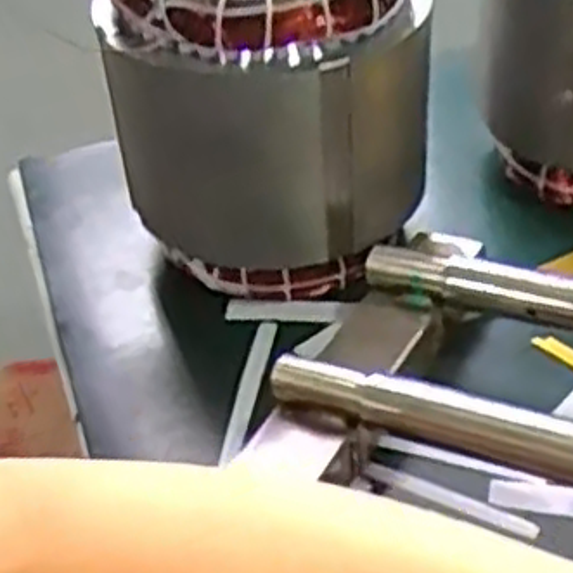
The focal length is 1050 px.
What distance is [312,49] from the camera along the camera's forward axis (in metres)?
0.469

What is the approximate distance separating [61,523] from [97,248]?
1.291 ft

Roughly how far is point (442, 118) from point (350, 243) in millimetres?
168

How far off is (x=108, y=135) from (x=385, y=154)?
234mm

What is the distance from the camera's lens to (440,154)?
0.648 meters

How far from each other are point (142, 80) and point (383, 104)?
108 mm

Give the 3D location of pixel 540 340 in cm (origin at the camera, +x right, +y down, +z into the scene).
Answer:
(12.4, 2.6, 50.8)

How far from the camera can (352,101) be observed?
47.8 centimetres

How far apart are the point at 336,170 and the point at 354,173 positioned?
1.1 cm

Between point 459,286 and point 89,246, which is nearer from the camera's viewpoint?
point 459,286

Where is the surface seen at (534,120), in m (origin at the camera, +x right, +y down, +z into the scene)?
(0.136, -0.090, 0.582)

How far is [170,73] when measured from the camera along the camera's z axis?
47.7cm

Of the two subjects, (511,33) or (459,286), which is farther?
(511,33)

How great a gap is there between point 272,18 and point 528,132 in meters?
0.194

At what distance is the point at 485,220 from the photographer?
0.626 metres

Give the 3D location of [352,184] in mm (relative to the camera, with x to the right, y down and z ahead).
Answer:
(32, -49, 516)

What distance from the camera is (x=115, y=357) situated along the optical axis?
53.0 centimetres

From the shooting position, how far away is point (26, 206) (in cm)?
64.7

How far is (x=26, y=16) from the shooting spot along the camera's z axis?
53.0 centimetres

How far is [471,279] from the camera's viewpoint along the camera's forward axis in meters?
0.485
